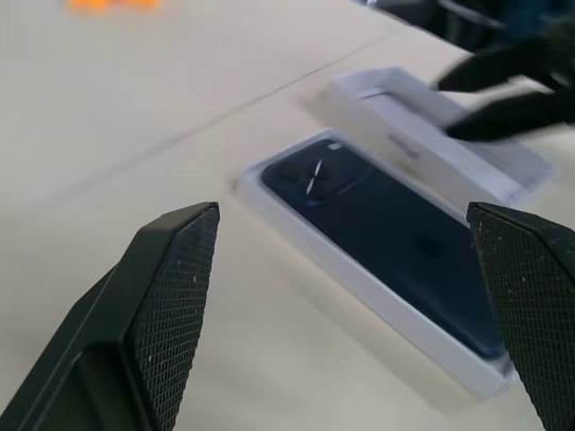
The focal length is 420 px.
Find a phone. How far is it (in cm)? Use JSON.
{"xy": [410, 243], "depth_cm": 24.1}
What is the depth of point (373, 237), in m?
0.24
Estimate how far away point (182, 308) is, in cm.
7.6
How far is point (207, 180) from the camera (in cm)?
25.9
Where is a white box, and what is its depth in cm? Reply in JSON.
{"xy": [394, 108], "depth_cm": 39.2}
